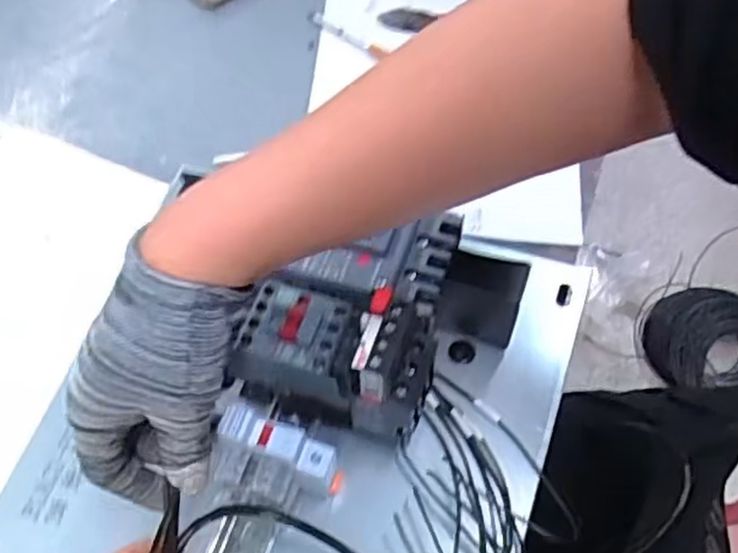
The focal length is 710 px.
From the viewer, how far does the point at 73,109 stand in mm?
597

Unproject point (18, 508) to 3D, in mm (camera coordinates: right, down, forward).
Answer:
(-209, 141, 410)

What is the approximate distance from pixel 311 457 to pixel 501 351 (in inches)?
5.89

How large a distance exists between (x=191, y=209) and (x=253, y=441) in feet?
0.436

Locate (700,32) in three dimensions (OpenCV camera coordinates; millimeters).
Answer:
(118, -83, 268)

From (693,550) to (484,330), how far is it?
0.581ft

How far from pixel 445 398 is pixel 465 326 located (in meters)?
0.052

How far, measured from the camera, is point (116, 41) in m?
0.637

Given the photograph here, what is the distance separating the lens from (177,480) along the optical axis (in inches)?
13.49

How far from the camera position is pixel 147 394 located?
12.16 inches

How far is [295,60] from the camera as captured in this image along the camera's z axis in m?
0.649

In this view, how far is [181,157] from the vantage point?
563 millimetres

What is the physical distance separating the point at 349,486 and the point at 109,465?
147 mm

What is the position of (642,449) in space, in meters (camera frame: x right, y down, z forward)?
(0.184, 0.118, 0.460)

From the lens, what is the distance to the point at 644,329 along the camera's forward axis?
1.163 m

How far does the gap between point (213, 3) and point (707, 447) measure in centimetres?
53.6

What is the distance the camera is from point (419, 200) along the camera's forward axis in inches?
12.52

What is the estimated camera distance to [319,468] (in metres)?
0.376
